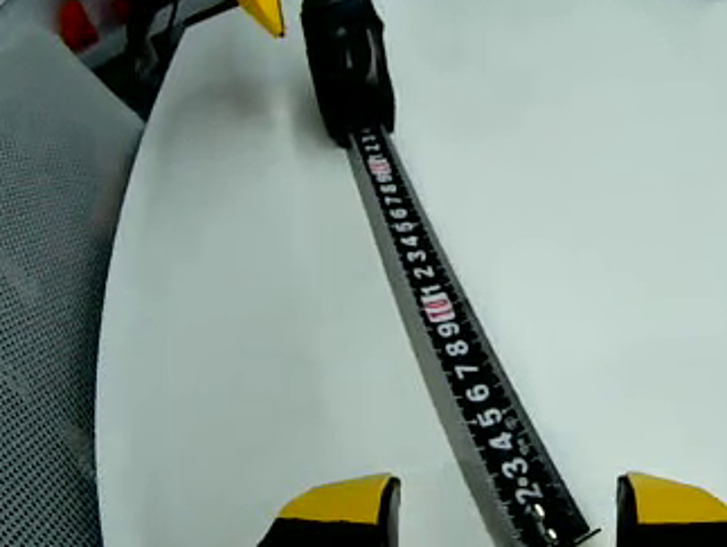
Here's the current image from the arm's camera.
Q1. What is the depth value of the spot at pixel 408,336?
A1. ~19.6 cm

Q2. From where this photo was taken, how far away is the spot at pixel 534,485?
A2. ~13.6 cm

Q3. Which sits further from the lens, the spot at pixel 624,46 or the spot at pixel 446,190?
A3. the spot at pixel 624,46

